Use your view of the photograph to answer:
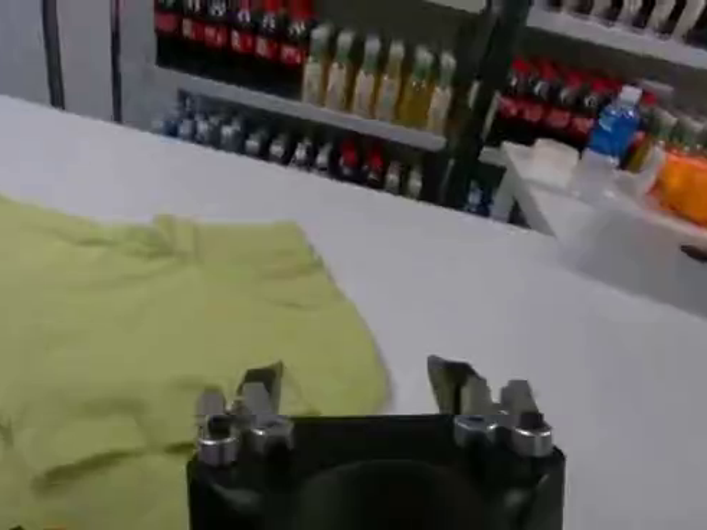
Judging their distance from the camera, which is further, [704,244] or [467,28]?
[467,28]

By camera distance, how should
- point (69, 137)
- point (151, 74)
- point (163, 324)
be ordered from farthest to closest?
point (151, 74)
point (69, 137)
point (163, 324)

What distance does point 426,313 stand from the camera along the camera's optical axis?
0.45m

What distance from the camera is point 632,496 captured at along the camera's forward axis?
315 millimetres

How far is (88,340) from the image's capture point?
0.32 metres

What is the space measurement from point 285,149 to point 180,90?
493 millimetres

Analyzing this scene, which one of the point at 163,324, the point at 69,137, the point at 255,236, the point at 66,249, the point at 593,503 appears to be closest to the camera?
the point at 593,503

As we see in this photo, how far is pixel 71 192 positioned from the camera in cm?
50.4

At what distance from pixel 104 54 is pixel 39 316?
1.93 metres

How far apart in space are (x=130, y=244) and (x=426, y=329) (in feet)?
0.92

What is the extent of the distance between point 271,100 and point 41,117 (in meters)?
0.73

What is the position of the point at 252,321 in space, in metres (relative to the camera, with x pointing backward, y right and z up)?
(-0.384, -0.082, -0.046)

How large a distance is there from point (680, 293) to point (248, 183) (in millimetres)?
583

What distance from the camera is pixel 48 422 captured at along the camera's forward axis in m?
0.26

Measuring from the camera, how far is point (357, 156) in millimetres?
1433

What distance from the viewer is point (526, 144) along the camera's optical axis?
53.66 inches

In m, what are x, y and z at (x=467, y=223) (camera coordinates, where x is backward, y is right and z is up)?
(-0.660, 0.156, 0.056)

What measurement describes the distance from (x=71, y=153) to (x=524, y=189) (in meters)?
0.75

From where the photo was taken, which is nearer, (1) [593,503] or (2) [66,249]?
(1) [593,503]

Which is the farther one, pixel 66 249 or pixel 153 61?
pixel 153 61

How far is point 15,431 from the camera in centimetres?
25.7

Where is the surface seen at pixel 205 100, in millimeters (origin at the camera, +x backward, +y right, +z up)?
(-1604, -500, 554)

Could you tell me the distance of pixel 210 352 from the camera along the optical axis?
34.4cm
